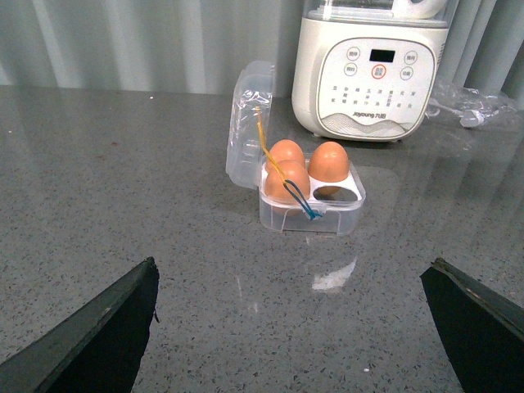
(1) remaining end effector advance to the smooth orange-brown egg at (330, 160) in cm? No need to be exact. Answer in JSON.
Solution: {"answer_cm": 23}
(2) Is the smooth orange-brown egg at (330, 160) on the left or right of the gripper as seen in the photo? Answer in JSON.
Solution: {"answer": "right"}
